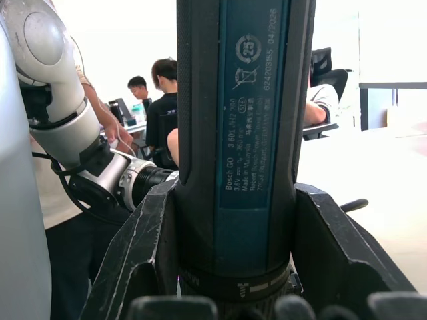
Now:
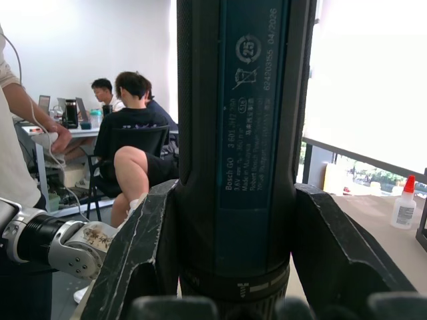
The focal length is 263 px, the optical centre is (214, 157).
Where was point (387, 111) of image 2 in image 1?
out of view
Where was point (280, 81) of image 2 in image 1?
on the gripper
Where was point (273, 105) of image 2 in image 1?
on the gripper
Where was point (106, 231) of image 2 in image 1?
hidden
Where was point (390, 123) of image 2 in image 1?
out of view
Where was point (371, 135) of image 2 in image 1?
out of view
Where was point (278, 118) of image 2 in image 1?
on the gripper
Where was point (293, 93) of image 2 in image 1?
on the gripper
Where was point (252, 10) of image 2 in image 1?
on the gripper
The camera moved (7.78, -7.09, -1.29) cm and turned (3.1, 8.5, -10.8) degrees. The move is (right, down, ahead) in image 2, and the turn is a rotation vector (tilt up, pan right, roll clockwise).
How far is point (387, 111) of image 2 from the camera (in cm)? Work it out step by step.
In image 1: out of view, so can't triangulate
Depth by eye ≈ 96.9 cm
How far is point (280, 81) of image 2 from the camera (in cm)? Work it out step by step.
In image 1: it moves with the camera, so can't triangulate
Depth by eye ≈ 6.2 cm
